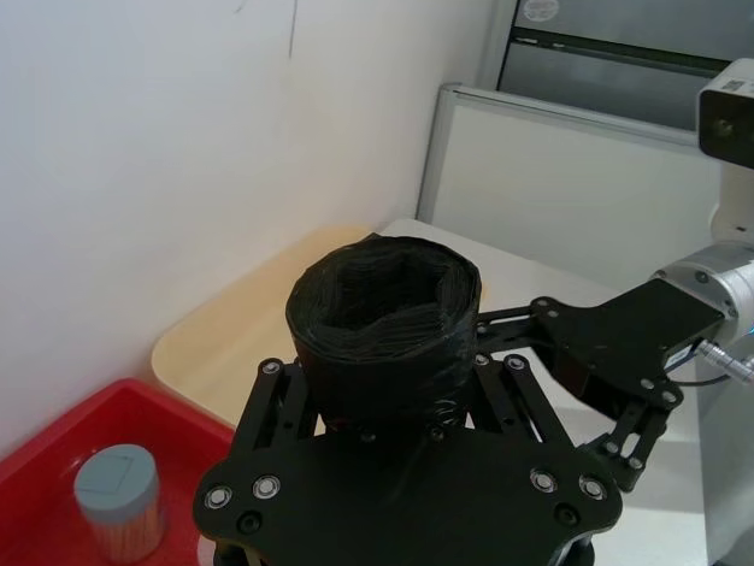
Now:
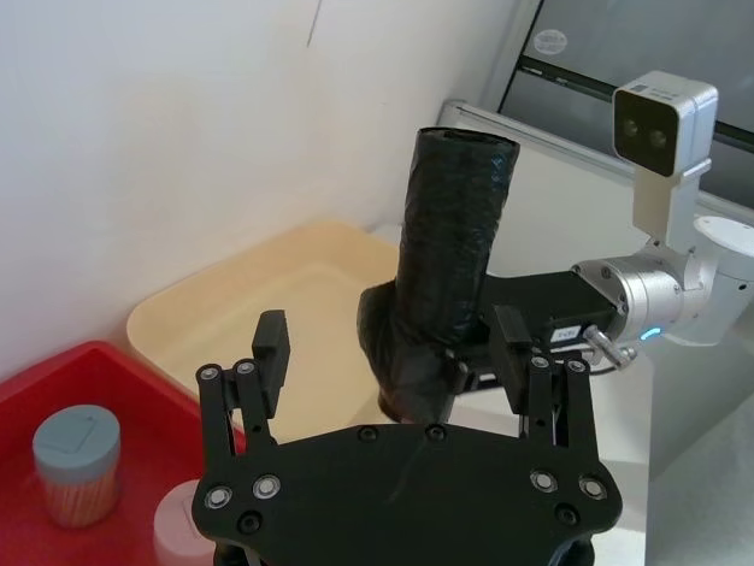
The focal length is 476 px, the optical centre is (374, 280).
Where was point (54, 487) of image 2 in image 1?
[100, 529]
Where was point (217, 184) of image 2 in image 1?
[220, 208]
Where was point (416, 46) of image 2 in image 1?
[402, 36]
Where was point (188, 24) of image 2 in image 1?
[166, 56]
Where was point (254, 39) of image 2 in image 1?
[235, 58]
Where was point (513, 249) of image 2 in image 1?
[531, 227]
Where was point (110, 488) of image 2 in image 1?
[154, 523]
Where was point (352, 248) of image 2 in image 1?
hidden
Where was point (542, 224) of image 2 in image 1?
[557, 197]
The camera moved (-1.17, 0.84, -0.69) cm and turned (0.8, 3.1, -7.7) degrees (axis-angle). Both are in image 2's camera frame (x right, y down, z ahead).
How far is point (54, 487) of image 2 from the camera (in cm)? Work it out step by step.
Match in image 1: (100, 529)
Lens distortion: small
With the camera's turn undone = (100, 529) rotated by (-0.8, -3.1, 7.7) degrees = (29, 504)
Disparity in x = 29 - 54 = -25 px
Pixels from centre = 29 - 374 = -345 px
Depth = (focal length * move right - pixels from centre * move ahead) / disparity = (476 * (-1.17) - (-345) * (-0.69)) / (-25) = (-556.92 - 238.05) / (-25) = -794.97 / (-25) = 31.8 cm
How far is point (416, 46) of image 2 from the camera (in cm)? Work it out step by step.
Match in image 1: (402, 36)
Lens distortion: small
With the camera's turn undone = (402, 36) rotated by (-0.8, -3.1, 7.7) degrees = (408, 49)
Disparity in x = 408 - 416 = -8 px, too small to triangulate
Depth ≈ 69.8 cm
